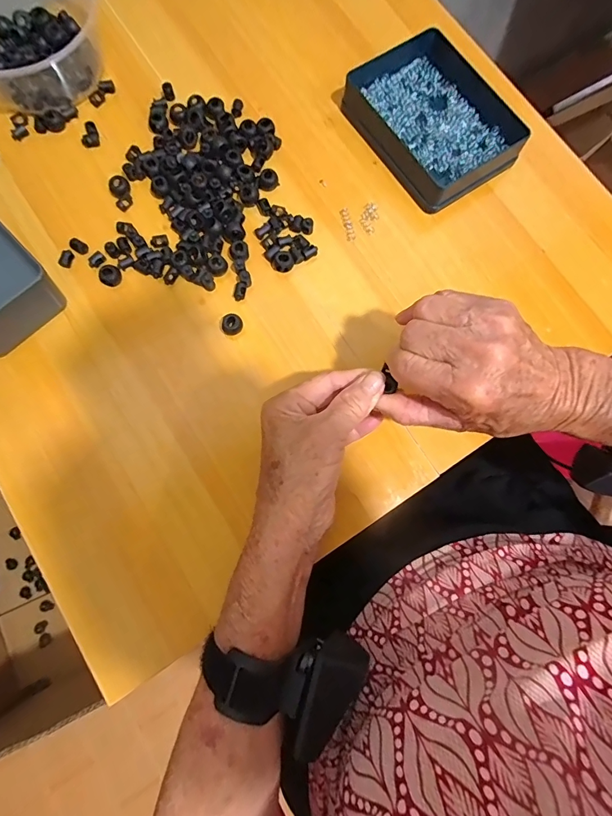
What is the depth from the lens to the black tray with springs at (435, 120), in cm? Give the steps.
Edge pixels: (381, 54), (485, 181)
True size across the view ~ 15.6 cm
Size in pixels = sqrt((485 - 381)**2 + (181 - 54)**2) = 164 px
Focal length ~ 400 px
Distance = focal length * true size / size in pixels = 400 * 15.6 / 164 = 38.0 cm
